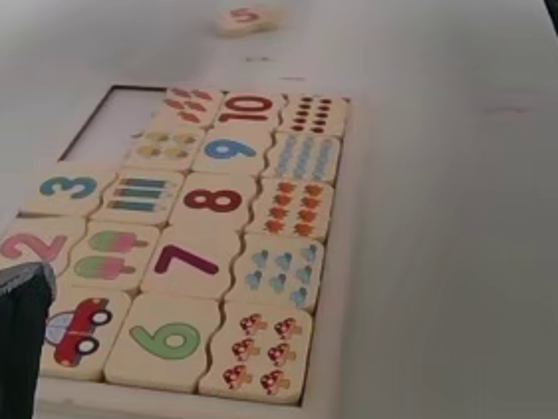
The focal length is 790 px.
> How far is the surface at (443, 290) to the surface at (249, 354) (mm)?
69 mm
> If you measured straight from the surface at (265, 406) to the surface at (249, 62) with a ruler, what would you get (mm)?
227 mm
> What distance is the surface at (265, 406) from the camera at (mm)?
211 mm
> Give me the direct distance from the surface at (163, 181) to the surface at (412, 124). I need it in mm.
116 mm
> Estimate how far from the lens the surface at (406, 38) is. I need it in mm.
426 mm
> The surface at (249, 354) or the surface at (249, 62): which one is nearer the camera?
the surface at (249, 354)
